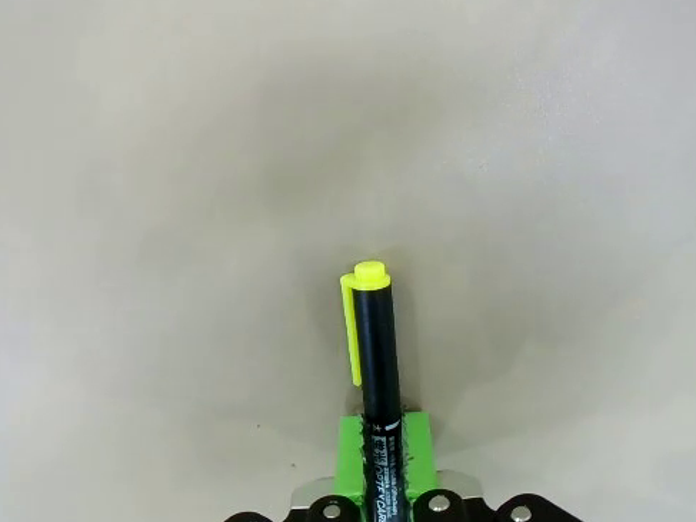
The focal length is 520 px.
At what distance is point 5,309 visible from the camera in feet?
0.532

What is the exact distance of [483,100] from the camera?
0.127 m

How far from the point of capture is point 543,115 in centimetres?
12.7

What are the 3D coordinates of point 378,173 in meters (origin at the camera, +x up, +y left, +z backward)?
(0.023, -0.008, -0.136)

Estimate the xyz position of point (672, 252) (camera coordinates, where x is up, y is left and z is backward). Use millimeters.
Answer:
(4, -95, -132)

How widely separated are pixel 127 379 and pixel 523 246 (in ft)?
0.439

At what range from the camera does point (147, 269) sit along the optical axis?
0.151 meters

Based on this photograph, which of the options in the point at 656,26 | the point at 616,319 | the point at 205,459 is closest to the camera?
the point at 656,26

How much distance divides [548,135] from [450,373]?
0.243 ft

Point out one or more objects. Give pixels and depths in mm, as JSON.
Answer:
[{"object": "black pen", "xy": [373, 361], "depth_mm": 133}]

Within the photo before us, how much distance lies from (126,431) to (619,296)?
0.172m

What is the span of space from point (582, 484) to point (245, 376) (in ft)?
0.398

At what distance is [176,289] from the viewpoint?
151 millimetres

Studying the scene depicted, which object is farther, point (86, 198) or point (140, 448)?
point (140, 448)

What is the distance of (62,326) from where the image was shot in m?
0.161

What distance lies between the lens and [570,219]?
5.24 inches

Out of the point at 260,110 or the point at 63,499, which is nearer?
the point at 260,110

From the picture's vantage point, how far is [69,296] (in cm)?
15.7
